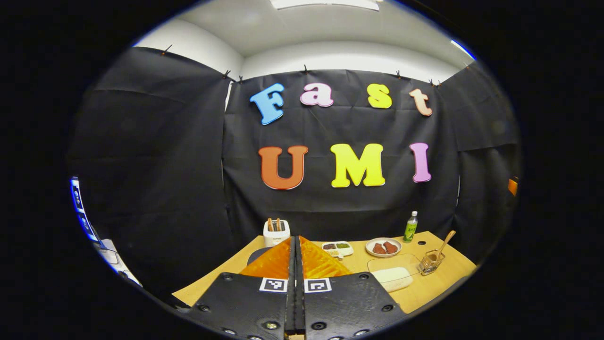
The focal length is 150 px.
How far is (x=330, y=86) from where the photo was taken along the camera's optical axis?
88.2 centimetres

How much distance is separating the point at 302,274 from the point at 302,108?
0.99 metres

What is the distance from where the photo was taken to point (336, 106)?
0.88 metres

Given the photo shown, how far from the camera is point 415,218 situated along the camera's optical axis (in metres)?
0.58

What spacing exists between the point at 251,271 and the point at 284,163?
2.774ft

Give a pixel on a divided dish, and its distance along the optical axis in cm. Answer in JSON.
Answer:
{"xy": [337, 247], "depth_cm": 67.0}

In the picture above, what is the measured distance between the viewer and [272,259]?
0.10m

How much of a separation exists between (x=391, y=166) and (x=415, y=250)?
0.59 m

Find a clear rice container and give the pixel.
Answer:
[395, 274]

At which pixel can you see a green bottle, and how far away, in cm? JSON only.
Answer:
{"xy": [411, 226], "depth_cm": 57.9}

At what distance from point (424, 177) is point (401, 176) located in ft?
0.62

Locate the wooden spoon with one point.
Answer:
[447,239]

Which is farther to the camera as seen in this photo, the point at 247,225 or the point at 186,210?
the point at 247,225

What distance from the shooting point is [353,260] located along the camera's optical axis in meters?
0.54

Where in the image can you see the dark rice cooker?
(256, 256)

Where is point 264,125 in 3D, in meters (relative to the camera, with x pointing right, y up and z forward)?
(-0.244, 0.348, 0.935)

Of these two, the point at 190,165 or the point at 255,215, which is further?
the point at 255,215

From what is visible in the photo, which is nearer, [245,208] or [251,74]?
[245,208]

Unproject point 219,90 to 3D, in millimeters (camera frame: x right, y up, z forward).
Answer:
(-598, 671, 821)

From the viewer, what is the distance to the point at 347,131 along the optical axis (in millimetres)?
877

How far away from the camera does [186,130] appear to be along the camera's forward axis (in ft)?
2.12

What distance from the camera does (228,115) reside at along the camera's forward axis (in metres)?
0.93
